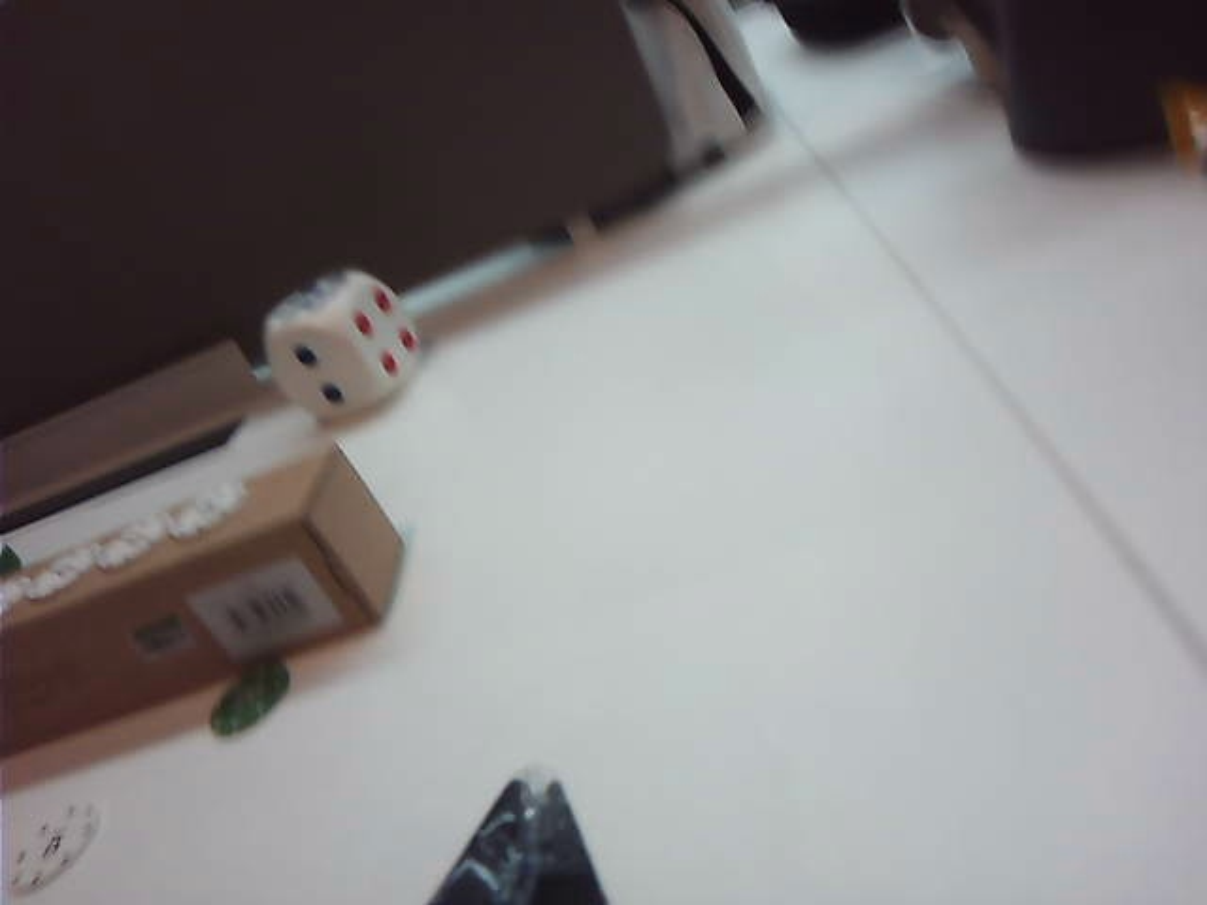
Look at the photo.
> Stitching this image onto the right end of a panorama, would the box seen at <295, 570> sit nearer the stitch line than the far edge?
yes
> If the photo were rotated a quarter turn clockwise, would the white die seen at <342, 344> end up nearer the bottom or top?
top
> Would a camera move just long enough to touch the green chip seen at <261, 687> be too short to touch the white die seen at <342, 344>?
yes
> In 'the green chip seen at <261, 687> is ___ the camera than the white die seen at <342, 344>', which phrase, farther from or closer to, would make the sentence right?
closer to
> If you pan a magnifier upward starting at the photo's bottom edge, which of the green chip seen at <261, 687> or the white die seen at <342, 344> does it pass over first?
the green chip
